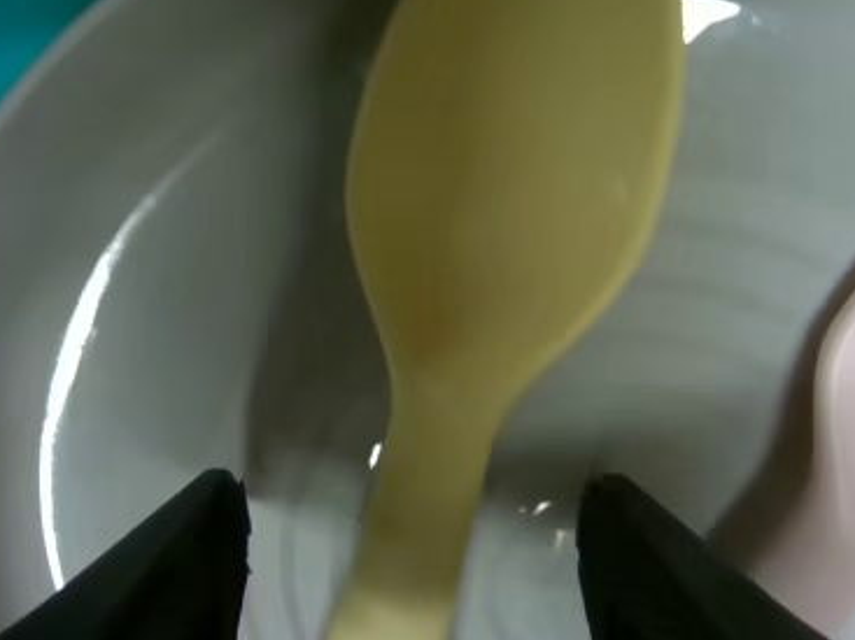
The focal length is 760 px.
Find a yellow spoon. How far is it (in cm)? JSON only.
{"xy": [518, 122], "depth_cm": 7.9}
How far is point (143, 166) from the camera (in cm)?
9.0
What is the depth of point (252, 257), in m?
0.094
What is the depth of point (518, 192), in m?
0.081
